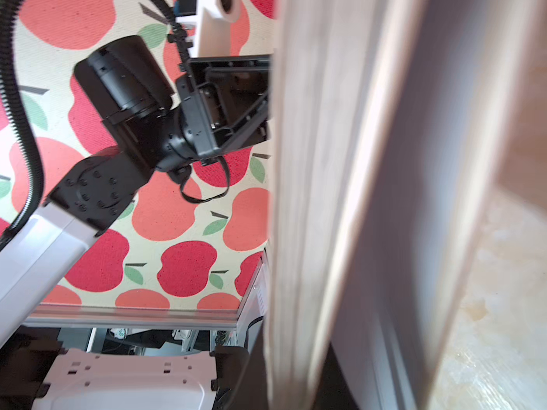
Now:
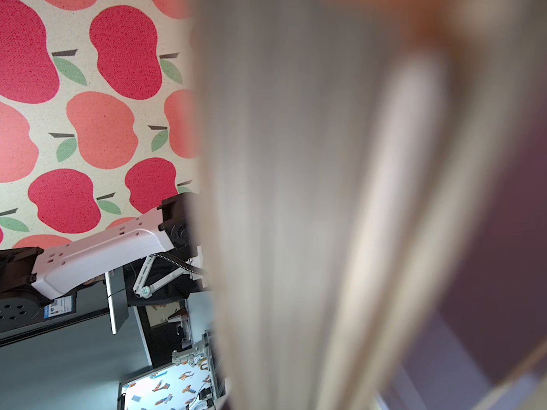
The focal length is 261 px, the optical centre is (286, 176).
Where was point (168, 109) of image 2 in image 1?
[238, 202]
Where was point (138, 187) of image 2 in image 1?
[173, 264]
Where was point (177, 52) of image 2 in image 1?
[270, 154]
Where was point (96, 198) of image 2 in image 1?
[126, 263]
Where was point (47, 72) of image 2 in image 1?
hidden
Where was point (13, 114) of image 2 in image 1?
hidden
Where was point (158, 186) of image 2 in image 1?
[193, 268]
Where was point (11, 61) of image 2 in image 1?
hidden
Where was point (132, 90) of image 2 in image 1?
[212, 176]
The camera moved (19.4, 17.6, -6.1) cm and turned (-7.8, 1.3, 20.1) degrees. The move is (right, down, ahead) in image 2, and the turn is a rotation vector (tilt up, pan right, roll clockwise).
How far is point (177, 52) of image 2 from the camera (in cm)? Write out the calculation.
Match in image 1: (270, 154)
Lens distortion: small, but non-square pixels can throw off triangulation
Depth ≈ 64.0 cm
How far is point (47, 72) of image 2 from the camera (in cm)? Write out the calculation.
Match in image 1: hidden, so can't triangulate
Depth ≈ 55.3 cm
